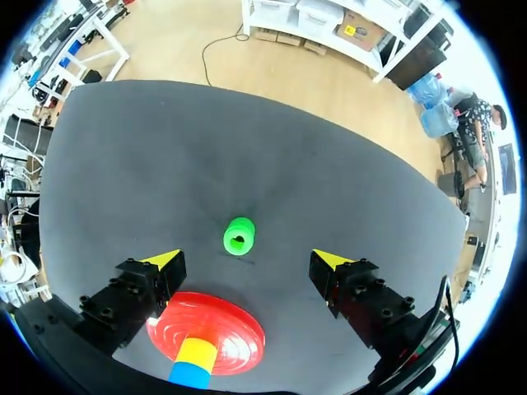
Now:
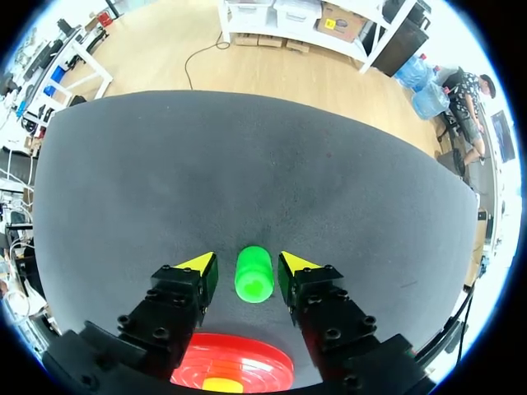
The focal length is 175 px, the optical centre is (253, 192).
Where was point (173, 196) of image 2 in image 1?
[185, 171]
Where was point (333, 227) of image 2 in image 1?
[309, 213]
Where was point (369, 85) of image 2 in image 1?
[380, 95]
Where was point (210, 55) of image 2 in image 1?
[228, 45]
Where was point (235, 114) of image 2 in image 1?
[243, 113]
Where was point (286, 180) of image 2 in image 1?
[275, 170]
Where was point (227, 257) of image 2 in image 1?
[221, 225]
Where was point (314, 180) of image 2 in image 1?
[298, 173]
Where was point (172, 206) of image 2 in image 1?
[183, 180]
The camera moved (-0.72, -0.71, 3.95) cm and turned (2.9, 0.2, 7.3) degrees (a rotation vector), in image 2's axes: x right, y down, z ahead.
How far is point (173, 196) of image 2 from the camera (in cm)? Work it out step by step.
Match in image 1: (185, 171)
Lens distortion: too large to triangulate
Estimated depth ~ 14.3 cm
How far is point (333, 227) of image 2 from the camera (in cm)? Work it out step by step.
Match in image 1: (309, 213)
Lens distortion: too large to triangulate
Estimated depth ~ 14.0 cm
